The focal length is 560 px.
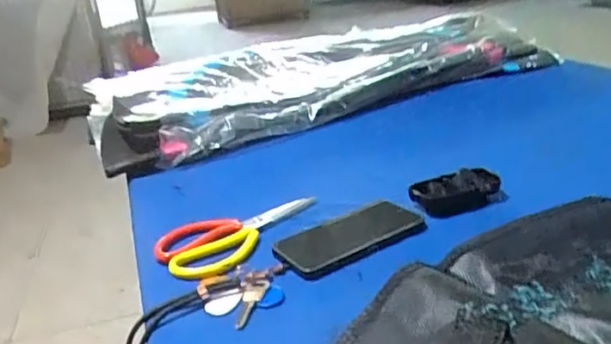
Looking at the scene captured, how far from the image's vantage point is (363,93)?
3.610 ft

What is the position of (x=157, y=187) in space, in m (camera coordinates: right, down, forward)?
(-0.237, 0.024, 0.891)

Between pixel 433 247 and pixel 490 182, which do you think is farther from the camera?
pixel 490 182

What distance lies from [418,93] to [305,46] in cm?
49.8

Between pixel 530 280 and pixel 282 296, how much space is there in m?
0.234

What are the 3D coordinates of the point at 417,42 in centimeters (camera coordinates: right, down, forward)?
(27.4, -31.7, 136.4)

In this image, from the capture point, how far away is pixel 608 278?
0.511m

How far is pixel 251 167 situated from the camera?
0.955 meters

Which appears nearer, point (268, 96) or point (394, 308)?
point (394, 308)

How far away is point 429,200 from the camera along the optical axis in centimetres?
68.0

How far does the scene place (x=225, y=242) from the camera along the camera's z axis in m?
0.638

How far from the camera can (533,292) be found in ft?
1.650

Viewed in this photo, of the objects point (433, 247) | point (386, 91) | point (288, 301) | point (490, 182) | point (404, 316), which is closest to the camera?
point (404, 316)

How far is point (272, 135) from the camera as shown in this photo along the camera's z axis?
957 mm

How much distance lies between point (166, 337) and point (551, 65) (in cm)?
111.0

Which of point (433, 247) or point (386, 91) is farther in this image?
point (386, 91)

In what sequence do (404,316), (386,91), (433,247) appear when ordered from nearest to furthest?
(404,316) < (433,247) < (386,91)

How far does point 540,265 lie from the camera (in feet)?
1.771

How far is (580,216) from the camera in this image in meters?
0.589

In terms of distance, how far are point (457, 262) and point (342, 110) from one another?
1.783ft

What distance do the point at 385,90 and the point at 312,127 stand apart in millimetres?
216

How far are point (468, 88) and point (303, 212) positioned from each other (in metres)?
0.665

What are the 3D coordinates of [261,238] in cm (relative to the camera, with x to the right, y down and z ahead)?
(-5.2, 7.8, 65.1)
